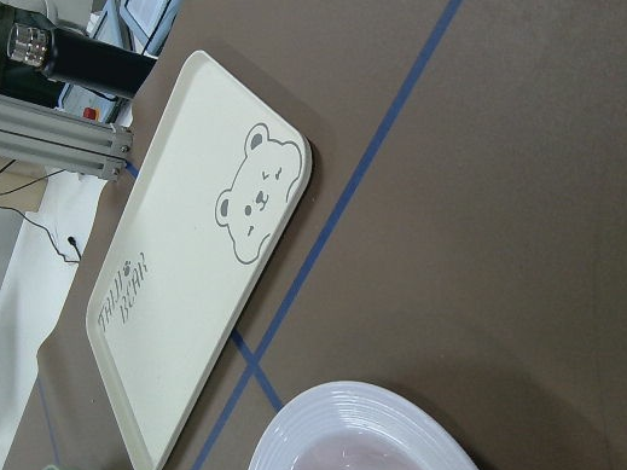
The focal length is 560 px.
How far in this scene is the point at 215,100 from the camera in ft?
1.847

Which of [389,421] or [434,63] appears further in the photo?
[434,63]

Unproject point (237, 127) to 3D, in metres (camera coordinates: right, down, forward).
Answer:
(-0.072, -0.101, 0.525)

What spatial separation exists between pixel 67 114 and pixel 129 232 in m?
0.159

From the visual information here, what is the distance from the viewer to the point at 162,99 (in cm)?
65.7

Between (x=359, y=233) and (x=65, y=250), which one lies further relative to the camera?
(x=65, y=250)

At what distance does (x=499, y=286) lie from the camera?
30.5 cm

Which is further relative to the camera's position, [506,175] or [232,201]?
[232,201]

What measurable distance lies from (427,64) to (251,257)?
8.43 inches

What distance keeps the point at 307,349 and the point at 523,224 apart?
18.7cm

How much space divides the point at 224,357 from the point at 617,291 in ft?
1.079

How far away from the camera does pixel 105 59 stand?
81.1 cm

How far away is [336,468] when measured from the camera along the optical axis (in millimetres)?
351

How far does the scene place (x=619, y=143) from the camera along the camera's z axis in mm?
268

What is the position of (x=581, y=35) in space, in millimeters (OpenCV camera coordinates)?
(141, -105, 289)

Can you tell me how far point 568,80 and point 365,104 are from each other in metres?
0.149

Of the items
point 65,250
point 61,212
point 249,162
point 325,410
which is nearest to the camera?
point 325,410

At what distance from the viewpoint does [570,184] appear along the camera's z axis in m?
0.284

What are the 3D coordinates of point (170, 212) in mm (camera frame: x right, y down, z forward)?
(-152, -25, 598)

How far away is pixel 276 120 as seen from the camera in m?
0.478

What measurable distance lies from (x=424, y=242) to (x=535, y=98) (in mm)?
105

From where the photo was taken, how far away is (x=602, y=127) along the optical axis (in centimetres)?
27.6

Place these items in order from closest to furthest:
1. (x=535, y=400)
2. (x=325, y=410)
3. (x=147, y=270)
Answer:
(x=535, y=400)
(x=325, y=410)
(x=147, y=270)
